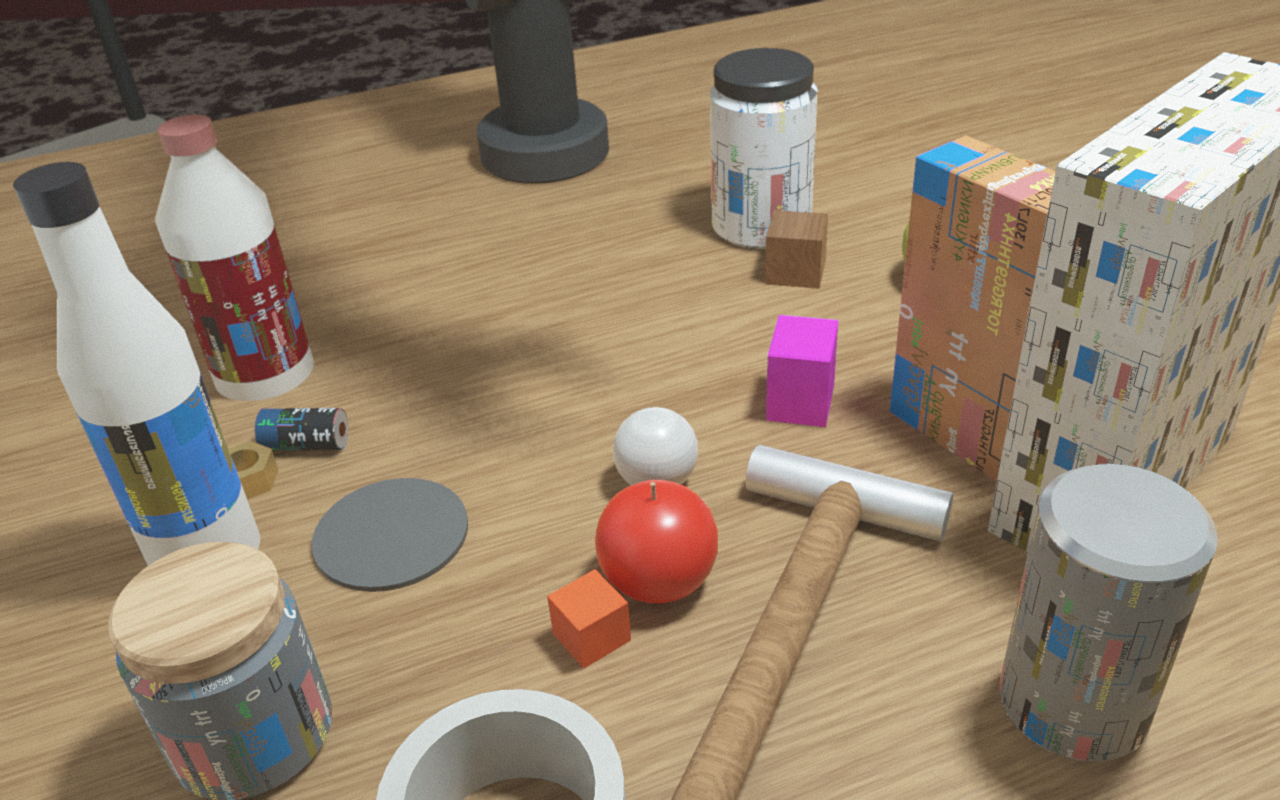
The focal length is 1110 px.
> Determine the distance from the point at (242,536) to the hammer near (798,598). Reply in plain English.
Roughly 11.9 inches.
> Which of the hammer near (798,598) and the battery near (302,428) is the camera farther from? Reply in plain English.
The battery, by depth.
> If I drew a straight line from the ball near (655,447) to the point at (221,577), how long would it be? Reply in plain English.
approx 9.3 inches
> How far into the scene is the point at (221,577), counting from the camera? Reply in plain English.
That's 18.6 inches.
